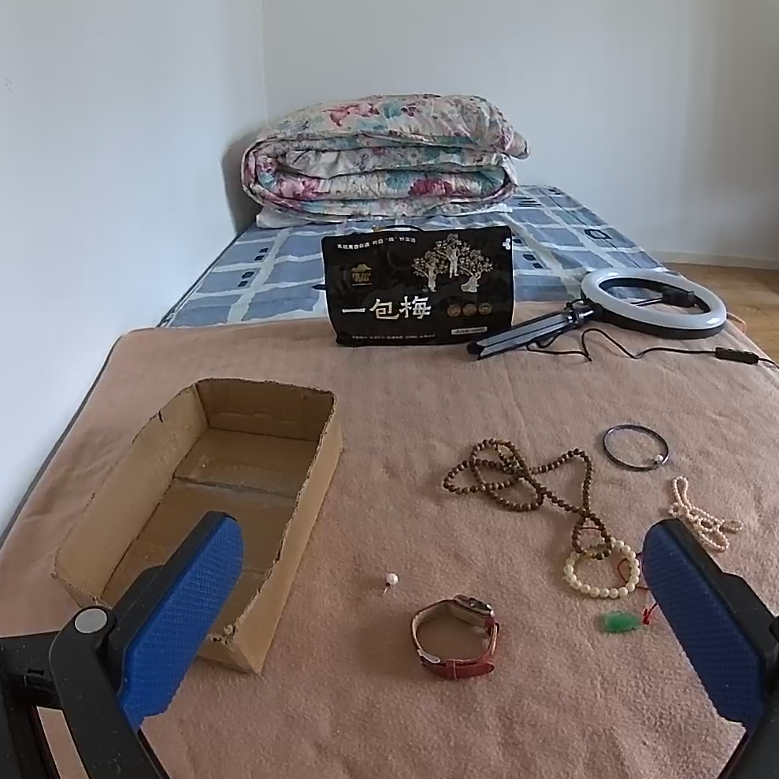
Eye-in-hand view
the cardboard box at 250,450 vs the red-strapped watch at 460,607 closest:
The red-strapped watch
object width the black snack bag at 395,283:
14.6 centimetres
the black snack bag at 395,283 / the cardboard box at 250,450 distance:
27.2 centimetres
depth at the black snack bag at 395,283:
59.6 centimetres
the black snack bag at 395,283 overall length:
23.5 centimetres
